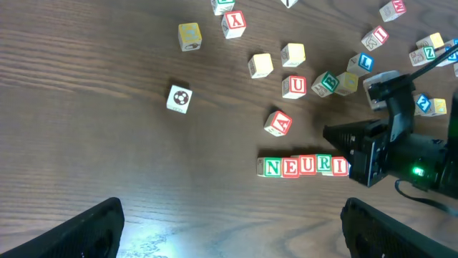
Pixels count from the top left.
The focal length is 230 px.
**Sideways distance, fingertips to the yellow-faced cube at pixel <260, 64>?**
right 4.8 centimetres

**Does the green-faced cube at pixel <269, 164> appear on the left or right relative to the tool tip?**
right

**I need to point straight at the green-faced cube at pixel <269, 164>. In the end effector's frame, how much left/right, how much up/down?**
right 5.9 centimetres, down 13.3 centimetres

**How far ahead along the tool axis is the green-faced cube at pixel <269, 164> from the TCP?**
22.7 centimetres

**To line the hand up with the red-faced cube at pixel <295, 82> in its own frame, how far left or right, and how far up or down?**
right 10.8 centimetres, down 2.9 centimetres

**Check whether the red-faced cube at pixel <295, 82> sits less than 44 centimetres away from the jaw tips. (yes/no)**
yes

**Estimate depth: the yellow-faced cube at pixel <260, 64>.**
37.8 centimetres

